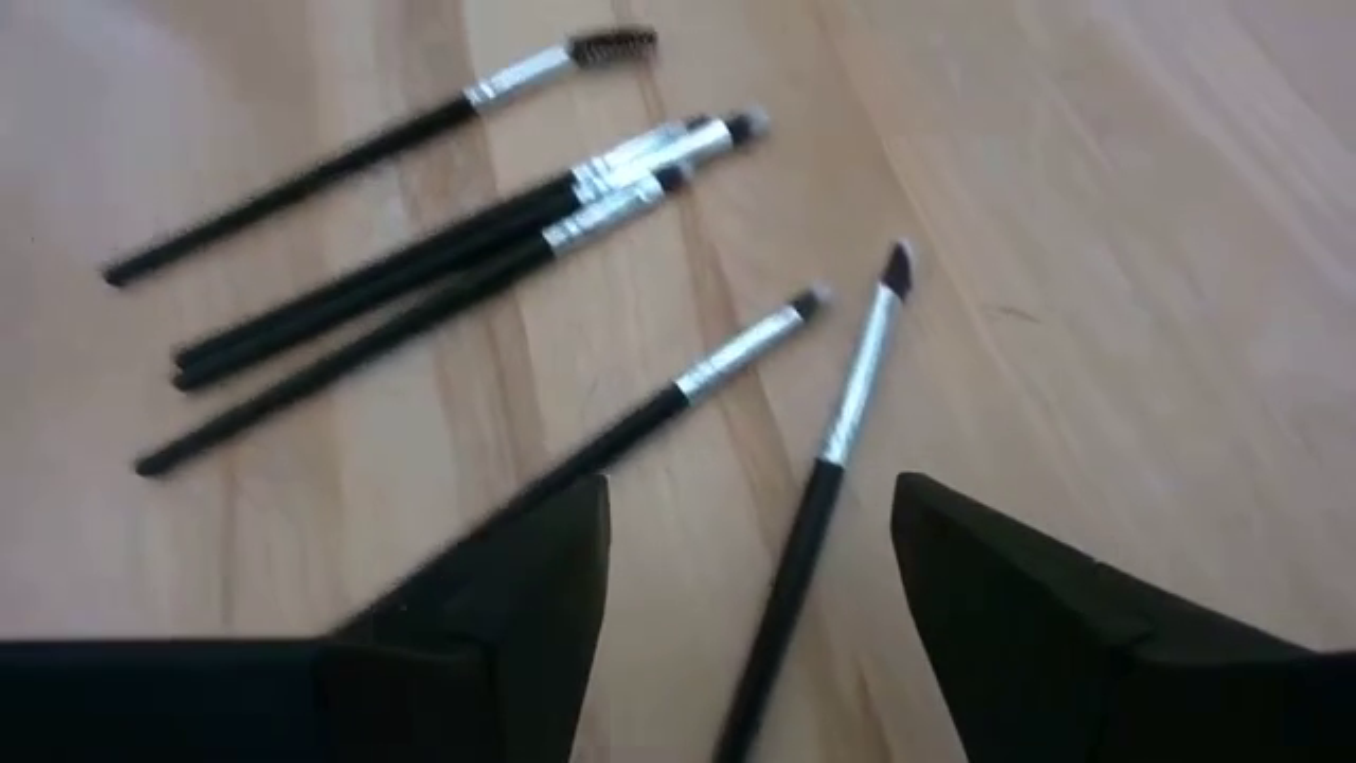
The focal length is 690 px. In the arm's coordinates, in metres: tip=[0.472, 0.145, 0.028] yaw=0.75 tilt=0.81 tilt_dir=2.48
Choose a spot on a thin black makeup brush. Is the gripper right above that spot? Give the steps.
Thin black makeup brush: pixel (628, 202)
Going straight down, the gripper lands at: (757, 536)
Offset right in the image ≈ -0.028 m
Offset up in the image ≈ 0.079 m
Image right, in the arm's axes = (cos(yaw), sin(yaw)) = (cos(0.75), sin(0.75)) = (0.732, 0.682)
Image up, in the arm's axes = (-sin(yaw), cos(yaw)) = (-0.682, 0.732)
Move = offset right · image right + offset up · image up = -0.028 · (0.732, 0.682) + 0.079 · (-0.682, 0.732) = (-0.074, 0.039) m
New position = tip + move = (0.472, 0.145) + (-0.074, 0.039) = (0.398, 0.184) m
Distance to move = √((-0.074)² + 0.039²) = 0.084 m
Lined up (within 0.02 m)? 0.084 ≥ 0.02, so no
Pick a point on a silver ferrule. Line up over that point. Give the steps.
Silver ferrule: pixel (547, 64)
Going straight down, the gripper lands at: (757, 536)
Offset right in the image ≈ -0.051 m
Offset up in the image ≈ 0.128 m
Image right, in the arm's axes = (cos(yaw), sin(yaw)) = (cos(0.75), sin(0.75)) = (0.732, 0.682)
Image up, in the arm's axes = (-sin(yaw), cos(yaw)) = (-0.682, 0.732)
Move = offset right · image right + offset up · image up = -0.051 · (0.732, 0.682) + 0.128 · (-0.682, 0.732) = (-0.125, 0.059) m
New position = tip + move = (0.472, 0.145) + (-0.125, 0.059) = (0.347, 0.204) m
Distance to move = √((-0.125)² + 0.059²) = 0.138 m
Lined up already (within 0.02 m)? 0.138 ≥ 0.02, so no
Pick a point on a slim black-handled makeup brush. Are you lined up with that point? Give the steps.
Slim black-handled makeup brush: pixel (609, 45)
Going straight down, the gripper lands at: (757, 536)
Offset right in the image ≈ -0.034 m
Offset up in the image ≈ 0.133 m
Image right, in the arm's axes = (cos(yaw), sin(yaw)) = (cos(0.75), sin(0.75)) = (0.732, 0.682)
Image up, in the arm's axes = (-sin(yaw), cos(yaw)) = (-0.682, 0.732)
Move = offset right · image right + offset up · image up = -0.034 · (0.732, 0.682) + 0.133 · (-0.682, 0.732) = (-0.116, 0.074) m
New position = tip + move = (0.472, 0.145) + (-0.116, 0.074) = (0.356, 0.219) m
Distance to move = √((-0.116)² + 0.074²) = 0.138 m
Lined up (within 0.02 m)? 0.138 ≥ 0.02, so no
